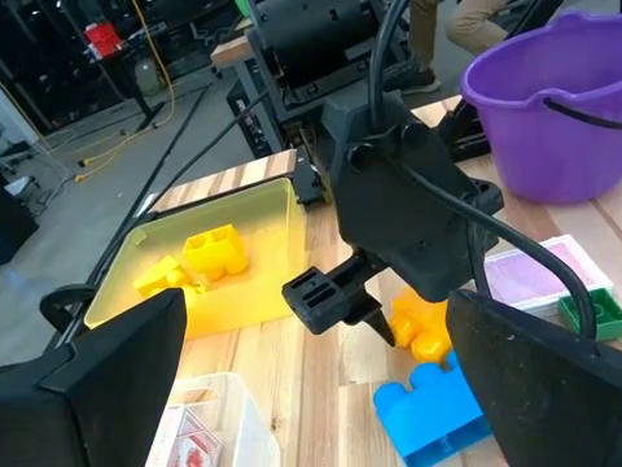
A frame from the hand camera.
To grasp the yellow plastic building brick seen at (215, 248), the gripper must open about 0.071 metres.
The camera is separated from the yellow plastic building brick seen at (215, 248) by 0.516 metres.
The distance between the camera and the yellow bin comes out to 0.440 metres.
